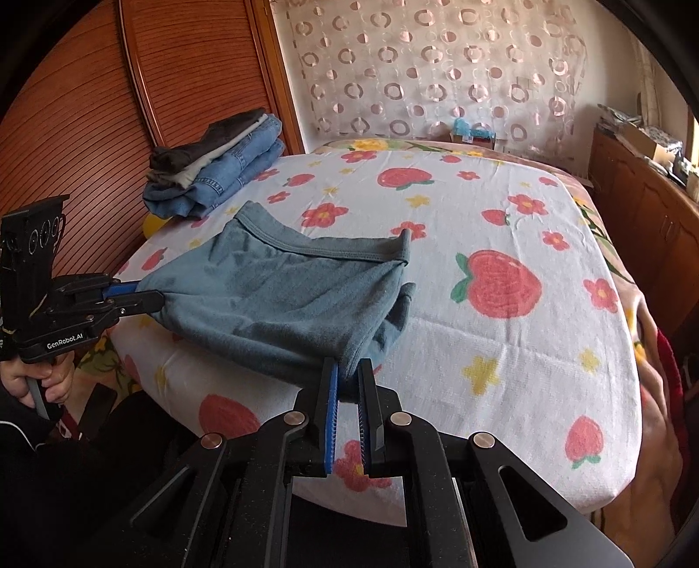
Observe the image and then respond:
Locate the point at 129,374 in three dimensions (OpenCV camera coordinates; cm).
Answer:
(-24.5, 8.5, 21.9)

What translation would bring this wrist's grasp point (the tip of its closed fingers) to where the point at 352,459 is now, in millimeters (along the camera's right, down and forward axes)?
(1, 54, 2)

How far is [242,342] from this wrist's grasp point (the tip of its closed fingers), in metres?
0.068

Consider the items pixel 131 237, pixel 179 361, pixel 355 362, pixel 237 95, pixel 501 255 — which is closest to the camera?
pixel 355 362

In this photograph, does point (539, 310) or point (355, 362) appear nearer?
point (355, 362)

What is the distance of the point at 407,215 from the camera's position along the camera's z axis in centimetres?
28.2

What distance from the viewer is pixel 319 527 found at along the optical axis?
5.53 inches

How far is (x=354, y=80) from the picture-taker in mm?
1600

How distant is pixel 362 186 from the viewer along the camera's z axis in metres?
0.349

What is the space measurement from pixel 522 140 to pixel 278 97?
1.670 meters

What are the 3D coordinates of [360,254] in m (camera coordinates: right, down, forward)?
(0.010, -0.036, 0.217)

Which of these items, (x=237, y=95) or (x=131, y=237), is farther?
(x=237, y=95)

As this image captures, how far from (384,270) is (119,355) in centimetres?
31.2

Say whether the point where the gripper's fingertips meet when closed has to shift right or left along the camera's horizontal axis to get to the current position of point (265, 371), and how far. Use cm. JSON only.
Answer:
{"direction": "left", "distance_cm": 4.7}

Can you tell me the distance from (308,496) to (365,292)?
0.459 ft

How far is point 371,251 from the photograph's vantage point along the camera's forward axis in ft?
0.709

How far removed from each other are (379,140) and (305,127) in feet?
3.671

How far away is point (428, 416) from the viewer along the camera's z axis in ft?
0.462

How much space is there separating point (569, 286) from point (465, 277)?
104mm

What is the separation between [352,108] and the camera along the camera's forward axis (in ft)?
5.910

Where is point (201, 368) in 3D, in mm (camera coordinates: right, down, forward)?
(-117, 57, 188)

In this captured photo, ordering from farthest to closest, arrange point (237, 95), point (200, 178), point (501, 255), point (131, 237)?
point (237, 95) > point (131, 237) > point (200, 178) > point (501, 255)

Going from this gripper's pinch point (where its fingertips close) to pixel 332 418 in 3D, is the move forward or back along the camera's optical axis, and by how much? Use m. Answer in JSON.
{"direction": "back", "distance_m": 0.047}

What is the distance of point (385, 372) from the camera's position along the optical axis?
0.165m

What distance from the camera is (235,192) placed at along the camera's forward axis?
0.423m

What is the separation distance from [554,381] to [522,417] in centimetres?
3.7
